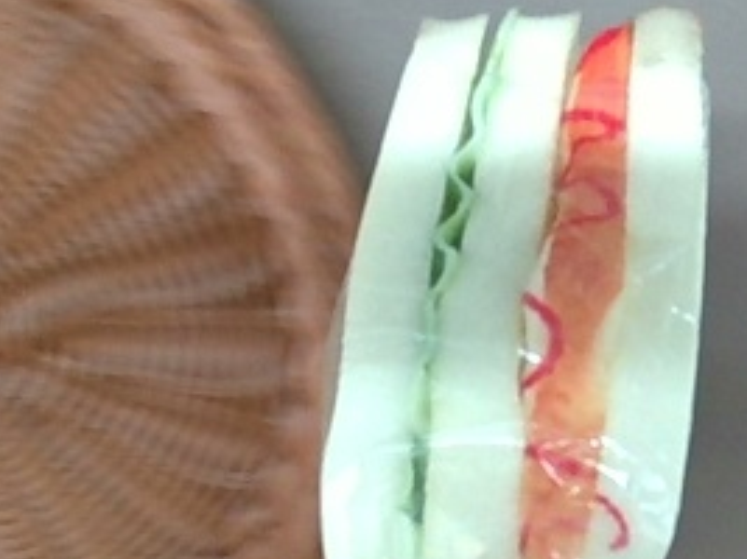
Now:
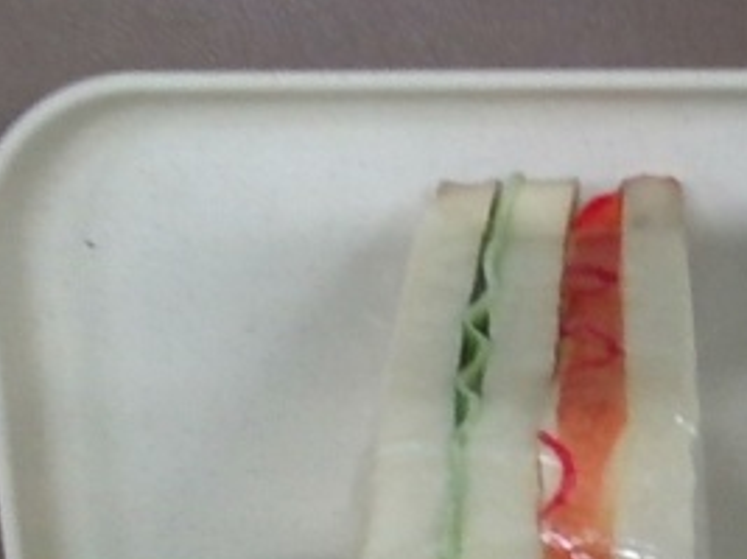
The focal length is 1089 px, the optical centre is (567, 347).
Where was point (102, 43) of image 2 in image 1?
out of view
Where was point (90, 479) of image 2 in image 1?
out of view
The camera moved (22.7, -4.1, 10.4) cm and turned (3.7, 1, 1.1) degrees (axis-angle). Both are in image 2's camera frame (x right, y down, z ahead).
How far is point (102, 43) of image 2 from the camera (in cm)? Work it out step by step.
Same point in image 1: out of view, so can't triangulate
Estimated depth ≈ 20.4 cm
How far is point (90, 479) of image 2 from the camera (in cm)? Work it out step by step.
Same point in image 1: out of view, so can't triangulate
Estimated depth ≈ 21.9 cm
